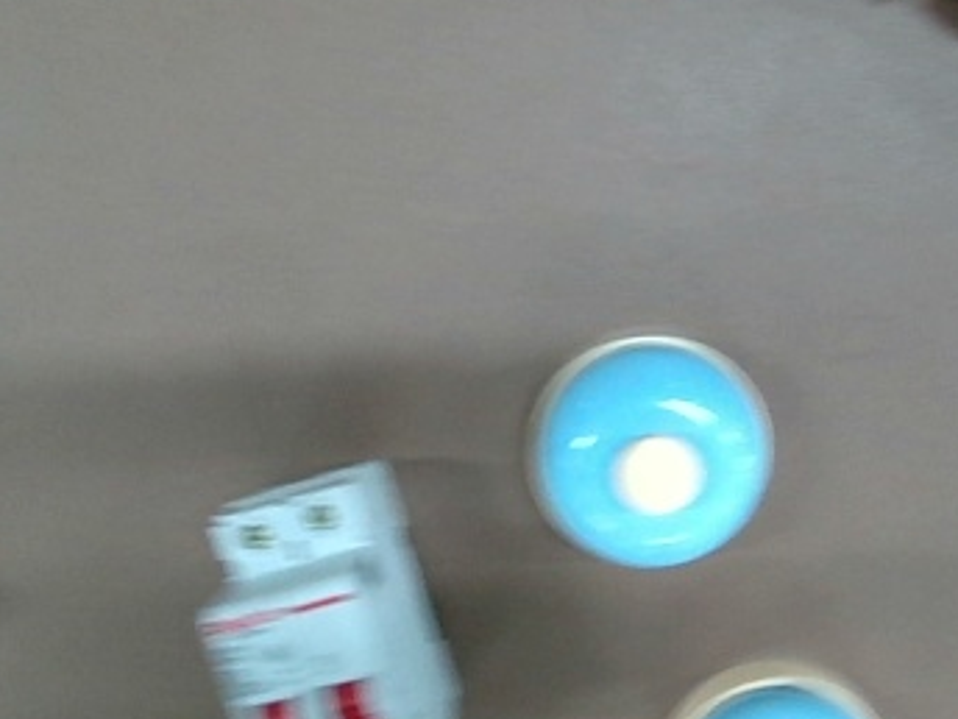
(1) How wide is the glossy round blue bell at <647, 441> where the fingers would close on it?
1: 6.4 cm
2: 12.7 cm
Solution: 1
(2) Find the depth of the glossy round blue bell at <647, 441>.
1: 38.6 cm
2: 26.4 cm
Solution: 2
